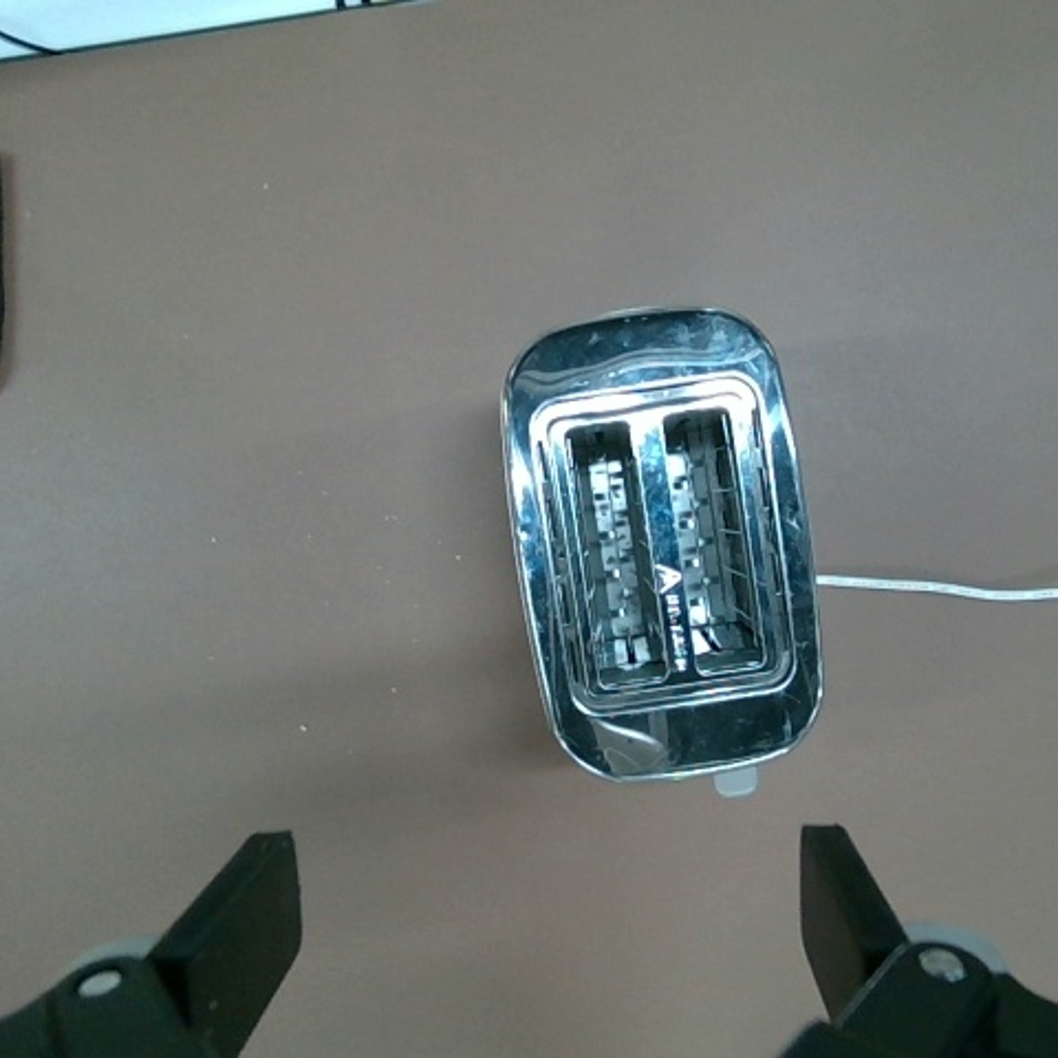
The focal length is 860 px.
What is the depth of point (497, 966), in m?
0.639
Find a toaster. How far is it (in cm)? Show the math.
Pixel: (662, 538)
Edge pixels: (633, 312), (691, 774)
Apparent span = √((691 − 633)² + (774 − 312)²) = 466 px
Physical span ≈ 24.6 cm
Distance = focal length × physical span / apparent span = 860 × 24.6 / 466 = 45.4 cm
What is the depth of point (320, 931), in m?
0.637
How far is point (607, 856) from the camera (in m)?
0.637
